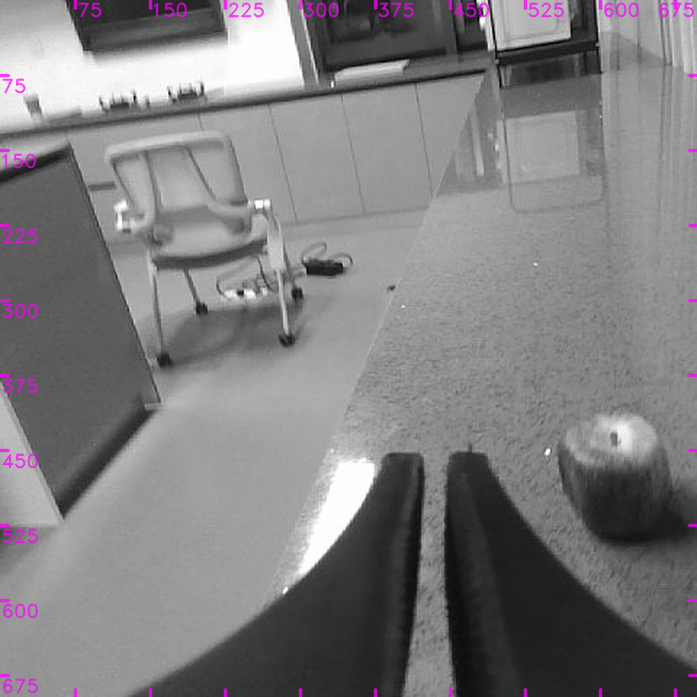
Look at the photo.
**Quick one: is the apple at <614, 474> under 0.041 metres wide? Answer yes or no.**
no

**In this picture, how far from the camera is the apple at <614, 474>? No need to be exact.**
0.43 metres

